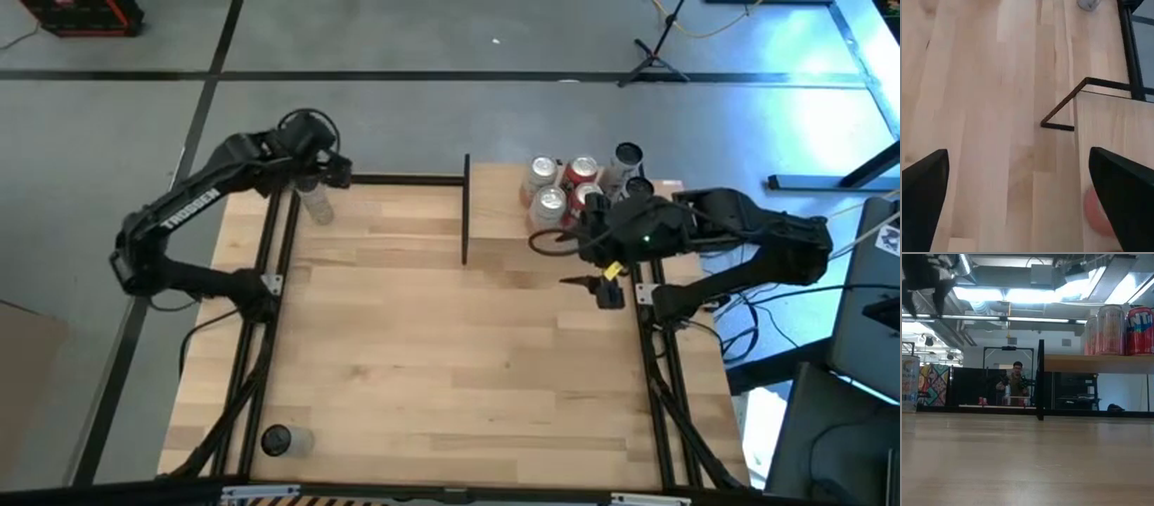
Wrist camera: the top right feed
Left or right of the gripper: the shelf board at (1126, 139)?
Should be right.
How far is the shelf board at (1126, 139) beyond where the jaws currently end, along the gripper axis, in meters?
Approximately 0.212 meters.
